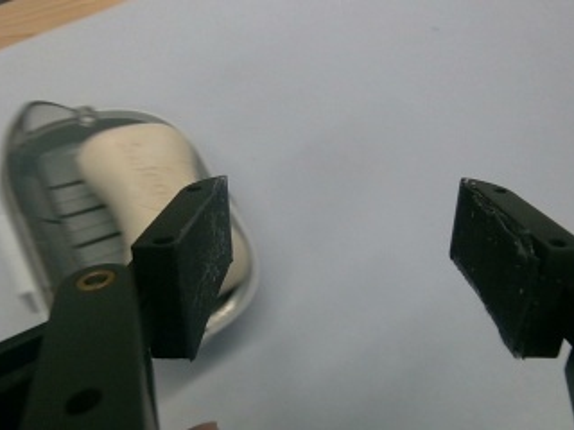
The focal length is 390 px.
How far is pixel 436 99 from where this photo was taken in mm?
255

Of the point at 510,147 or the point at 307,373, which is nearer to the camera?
the point at 307,373

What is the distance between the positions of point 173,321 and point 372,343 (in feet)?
0.478

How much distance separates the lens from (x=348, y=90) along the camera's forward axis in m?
0.257

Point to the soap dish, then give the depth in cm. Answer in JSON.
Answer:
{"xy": [115, 215], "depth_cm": 18.5}

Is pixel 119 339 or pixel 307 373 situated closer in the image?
pixel 119 339

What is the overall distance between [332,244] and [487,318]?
9.4 cm

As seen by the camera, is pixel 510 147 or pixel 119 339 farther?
pixel 510 147

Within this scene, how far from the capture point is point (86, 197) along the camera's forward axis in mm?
192

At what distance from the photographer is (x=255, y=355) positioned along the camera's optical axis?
200mm

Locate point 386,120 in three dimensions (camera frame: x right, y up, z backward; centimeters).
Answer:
(6.5, 6.1, -24.9)

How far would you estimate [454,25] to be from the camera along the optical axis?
280 millimetres

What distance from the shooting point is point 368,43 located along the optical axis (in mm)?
272

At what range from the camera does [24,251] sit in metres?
0.192

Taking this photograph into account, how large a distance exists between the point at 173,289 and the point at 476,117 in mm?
242

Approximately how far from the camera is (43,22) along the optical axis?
272mm

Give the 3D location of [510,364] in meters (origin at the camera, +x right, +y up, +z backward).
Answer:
(0.119, -0.080, -0.196)

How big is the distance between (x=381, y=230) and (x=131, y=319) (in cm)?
17.6
